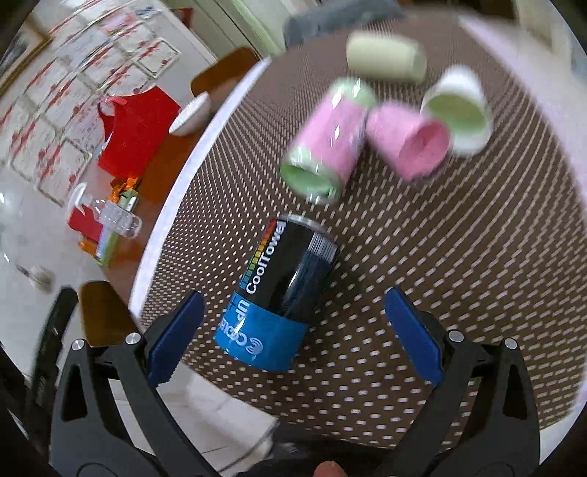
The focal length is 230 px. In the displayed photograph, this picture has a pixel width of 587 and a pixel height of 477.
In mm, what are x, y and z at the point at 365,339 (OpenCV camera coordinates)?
(55, 87, 156)

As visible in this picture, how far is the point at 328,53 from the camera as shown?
1.396 feet

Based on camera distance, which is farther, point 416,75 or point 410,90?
point 410,90

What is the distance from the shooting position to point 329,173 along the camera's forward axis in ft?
0.61

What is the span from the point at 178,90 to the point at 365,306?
1434 millimetres

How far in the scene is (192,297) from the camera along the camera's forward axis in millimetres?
97

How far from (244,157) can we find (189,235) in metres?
0.15

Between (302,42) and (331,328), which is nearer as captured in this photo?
(331,328)

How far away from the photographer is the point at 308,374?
0.16 meters

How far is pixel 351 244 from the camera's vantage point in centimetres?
19.8

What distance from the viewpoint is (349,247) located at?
19.8 centimetres

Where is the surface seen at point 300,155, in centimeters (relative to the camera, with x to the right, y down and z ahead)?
(0.5, -6.2, 19.0)

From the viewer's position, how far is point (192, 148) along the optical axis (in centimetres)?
51.4

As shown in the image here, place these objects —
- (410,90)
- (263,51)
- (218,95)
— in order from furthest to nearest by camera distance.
(263,51)
(218,95)
(410,90)

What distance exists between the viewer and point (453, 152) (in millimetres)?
180

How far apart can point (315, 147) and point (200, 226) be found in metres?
0.23

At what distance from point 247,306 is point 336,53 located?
1.772 ft
